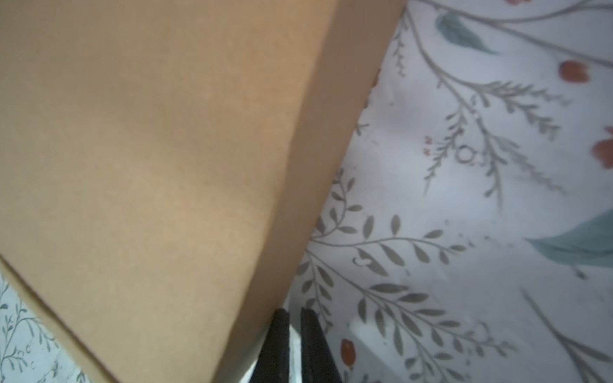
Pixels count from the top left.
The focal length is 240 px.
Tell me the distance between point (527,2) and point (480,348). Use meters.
Approx. 0.109 meters
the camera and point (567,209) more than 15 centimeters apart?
No
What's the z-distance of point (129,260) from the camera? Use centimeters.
Approx. 6.9 centimeters
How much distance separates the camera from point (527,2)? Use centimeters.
Approx. 8.1 centimeters
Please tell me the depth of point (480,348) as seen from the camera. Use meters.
Approx. 0.084 meters
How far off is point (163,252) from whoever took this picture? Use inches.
Approx. 2.6 inches
